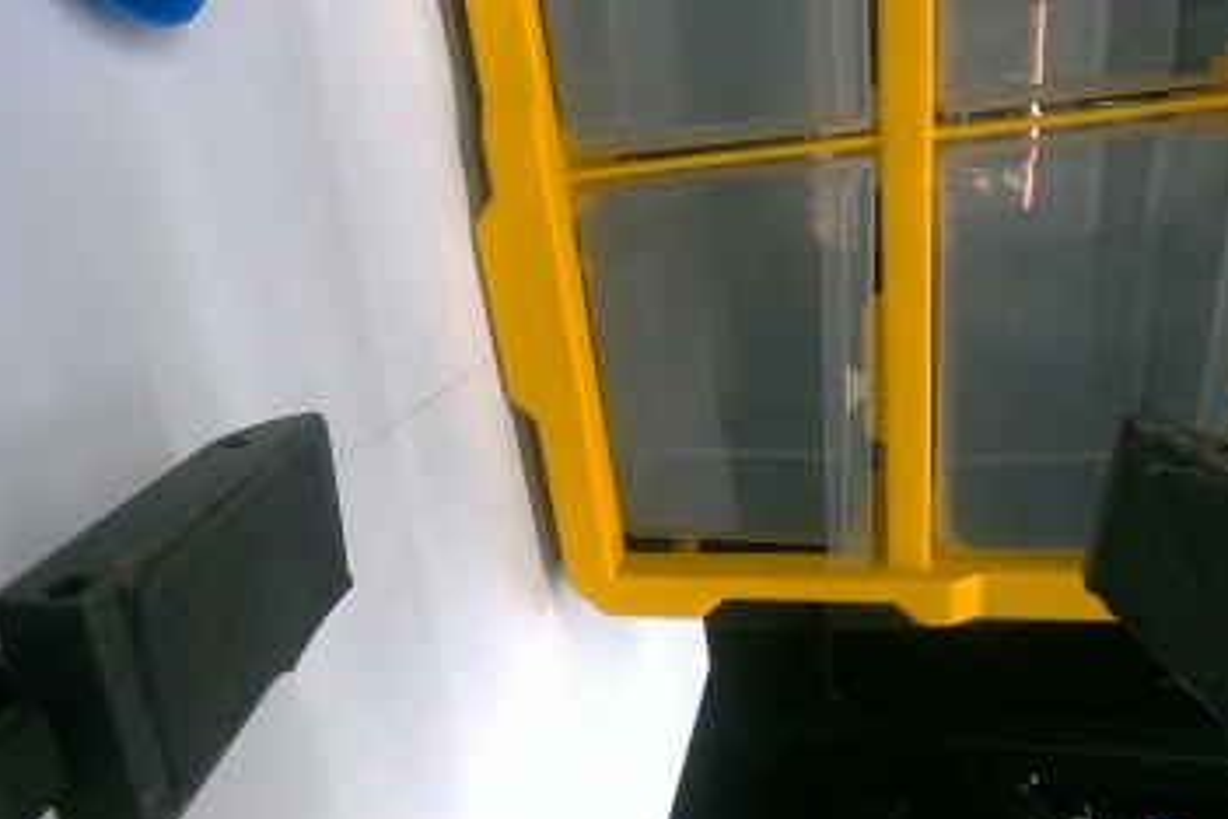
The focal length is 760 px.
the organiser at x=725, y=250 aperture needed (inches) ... 3.0
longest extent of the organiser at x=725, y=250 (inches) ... 4.5
